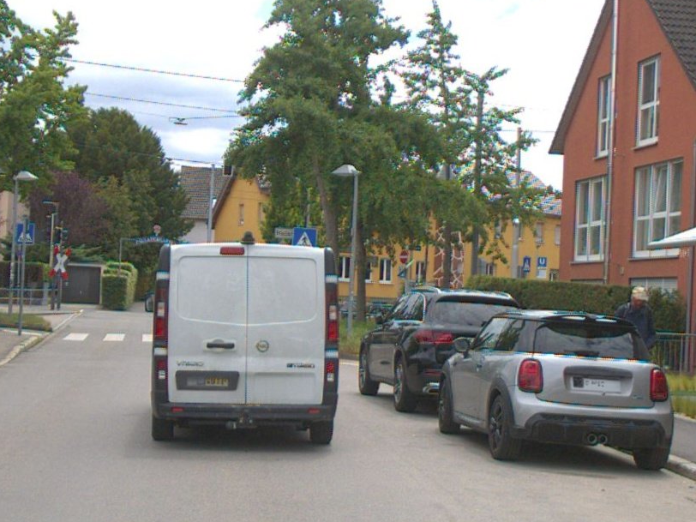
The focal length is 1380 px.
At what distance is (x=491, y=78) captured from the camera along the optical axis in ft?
172

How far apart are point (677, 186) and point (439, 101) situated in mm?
19140

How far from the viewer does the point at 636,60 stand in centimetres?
3625

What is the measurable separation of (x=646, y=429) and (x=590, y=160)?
26.5 meters

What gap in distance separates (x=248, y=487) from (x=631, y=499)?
10.1ft

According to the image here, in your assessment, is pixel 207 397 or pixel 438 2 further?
pixel 438 2

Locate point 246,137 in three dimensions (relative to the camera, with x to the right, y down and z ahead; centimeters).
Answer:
(-258, -298, 3503)

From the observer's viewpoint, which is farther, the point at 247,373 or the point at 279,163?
the point at 279,163

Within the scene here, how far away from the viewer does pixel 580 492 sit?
37.3 ft

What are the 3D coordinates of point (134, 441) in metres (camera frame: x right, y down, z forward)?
(-2.12, 1.71, 13.58)

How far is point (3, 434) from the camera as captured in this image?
46.9 ft

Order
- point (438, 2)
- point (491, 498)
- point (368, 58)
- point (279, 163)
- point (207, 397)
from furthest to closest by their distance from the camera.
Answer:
point (438, 2)
point (368, 58)
point (279, 163)
point (207, 397)
point (491, 498)

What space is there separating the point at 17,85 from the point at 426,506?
34141 millimetres

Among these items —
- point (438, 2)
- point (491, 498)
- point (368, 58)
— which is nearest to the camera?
point (491, 498)

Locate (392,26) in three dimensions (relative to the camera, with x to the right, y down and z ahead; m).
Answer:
(1.33, -6.79, 42.34)

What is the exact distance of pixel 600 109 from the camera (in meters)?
38.8

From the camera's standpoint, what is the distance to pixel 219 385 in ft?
42.6

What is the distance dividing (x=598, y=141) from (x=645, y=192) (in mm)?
3063

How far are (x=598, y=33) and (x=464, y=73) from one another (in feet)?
45.9

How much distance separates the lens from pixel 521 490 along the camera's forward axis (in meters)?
11.2

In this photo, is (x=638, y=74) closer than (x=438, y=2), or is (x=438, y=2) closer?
(x=638, y=74)

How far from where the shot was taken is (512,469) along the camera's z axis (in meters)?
12.6

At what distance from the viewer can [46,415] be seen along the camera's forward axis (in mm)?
16277
